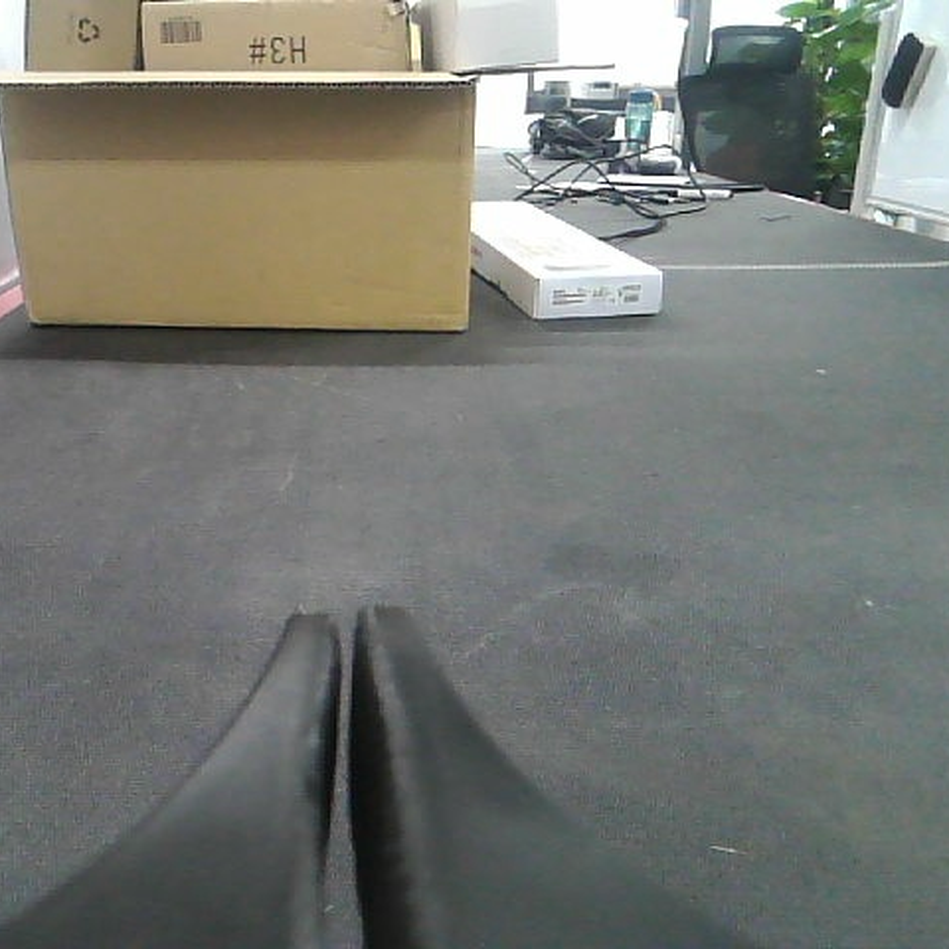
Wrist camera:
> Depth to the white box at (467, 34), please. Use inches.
32.2
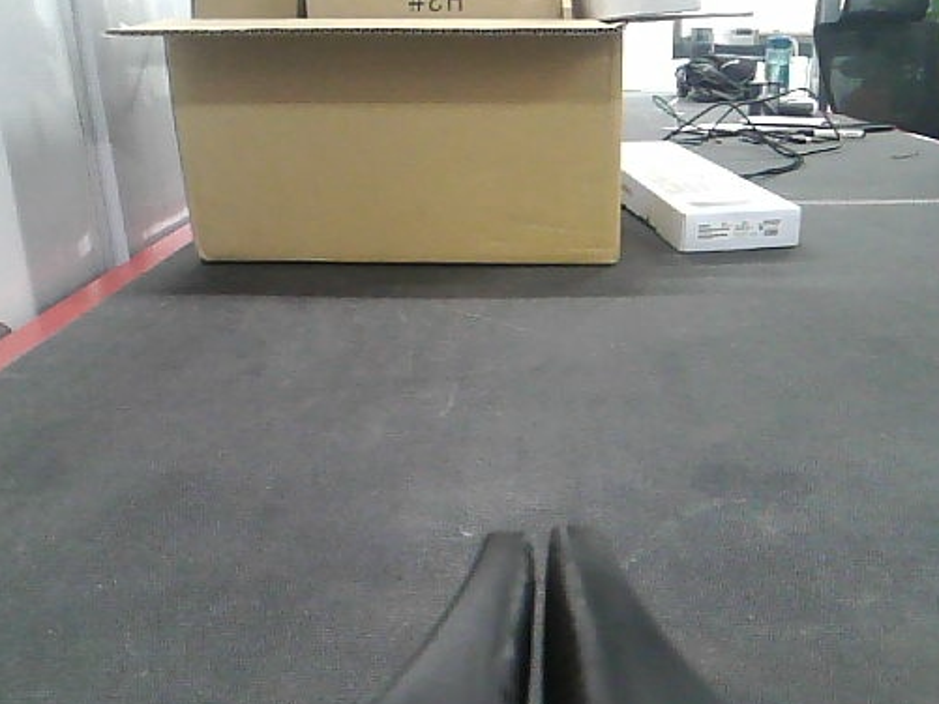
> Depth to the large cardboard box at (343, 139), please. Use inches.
36.4
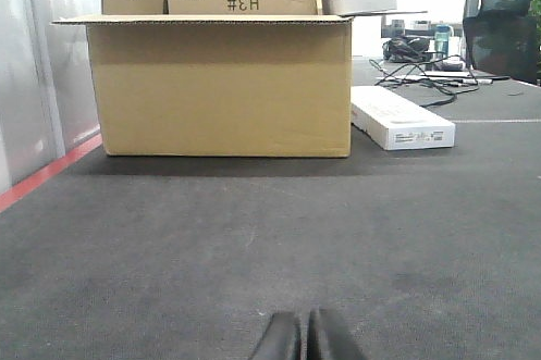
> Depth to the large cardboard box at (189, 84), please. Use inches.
36.4
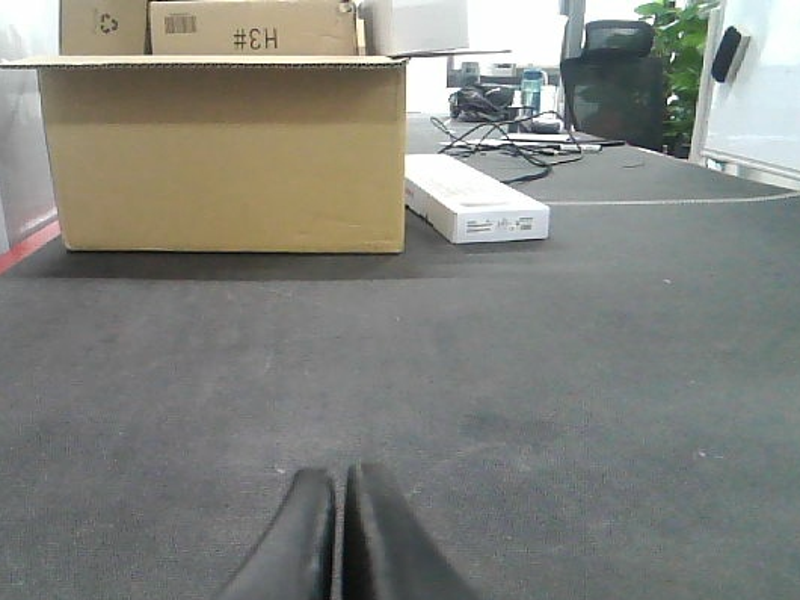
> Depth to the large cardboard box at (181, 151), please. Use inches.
36.4
